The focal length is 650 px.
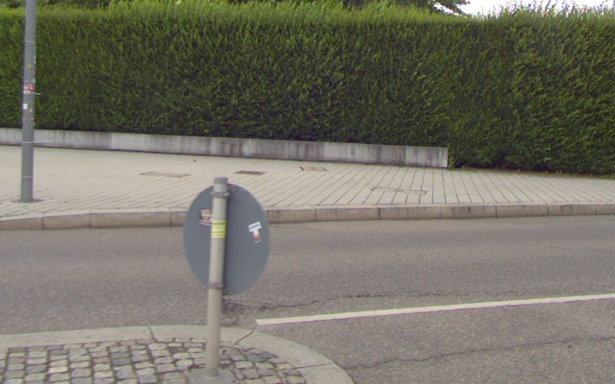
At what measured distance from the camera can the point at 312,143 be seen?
16.7 metres

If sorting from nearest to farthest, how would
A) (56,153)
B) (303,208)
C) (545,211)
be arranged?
(303,208) → (545,211) → (56,153)

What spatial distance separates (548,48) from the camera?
15.7 m

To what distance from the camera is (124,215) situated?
8.25 meters

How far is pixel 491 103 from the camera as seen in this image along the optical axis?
52.9 feet

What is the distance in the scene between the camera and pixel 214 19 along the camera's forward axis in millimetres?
16869

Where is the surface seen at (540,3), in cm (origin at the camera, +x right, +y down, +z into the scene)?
(577, -450, 1597)

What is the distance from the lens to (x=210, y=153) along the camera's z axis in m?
16.8

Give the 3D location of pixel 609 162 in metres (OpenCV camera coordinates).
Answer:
(7.43, -0.73, 16.35)

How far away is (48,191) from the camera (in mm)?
9517

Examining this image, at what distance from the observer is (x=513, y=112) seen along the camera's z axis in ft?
52.8

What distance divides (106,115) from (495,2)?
10.8m

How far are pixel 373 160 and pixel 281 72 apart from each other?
327cm

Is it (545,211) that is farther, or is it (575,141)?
(575,141)

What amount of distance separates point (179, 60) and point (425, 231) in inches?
422

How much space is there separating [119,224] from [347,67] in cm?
967

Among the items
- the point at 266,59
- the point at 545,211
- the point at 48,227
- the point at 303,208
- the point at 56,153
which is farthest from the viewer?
the point at 266,59

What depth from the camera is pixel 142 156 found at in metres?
15.0

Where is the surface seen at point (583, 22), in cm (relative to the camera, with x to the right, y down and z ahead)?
(671, -397, 1575)

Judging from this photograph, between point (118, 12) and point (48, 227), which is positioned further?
point (118, 12)

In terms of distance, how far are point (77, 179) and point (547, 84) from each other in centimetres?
1113

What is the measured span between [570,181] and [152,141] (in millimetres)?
10433

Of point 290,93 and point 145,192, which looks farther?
point 290,93
